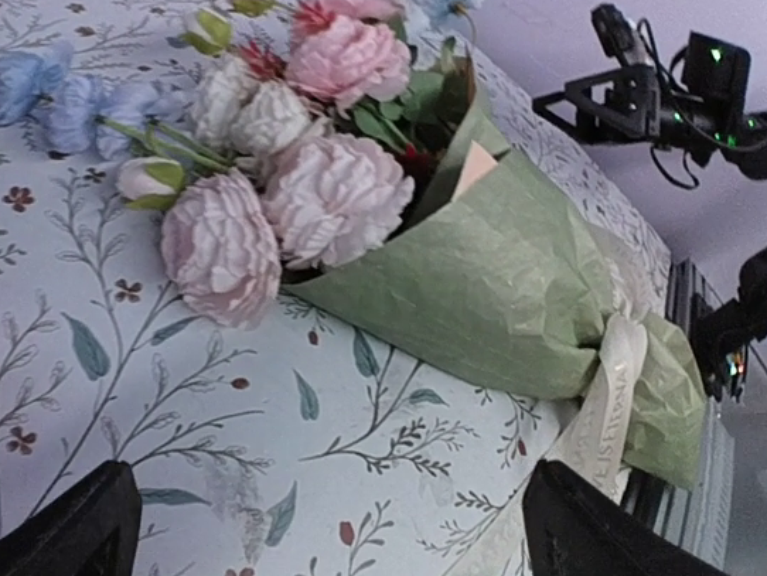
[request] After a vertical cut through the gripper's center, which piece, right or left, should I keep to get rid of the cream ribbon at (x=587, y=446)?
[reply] left
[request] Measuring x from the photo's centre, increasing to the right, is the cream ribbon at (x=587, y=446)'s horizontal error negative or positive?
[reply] positive
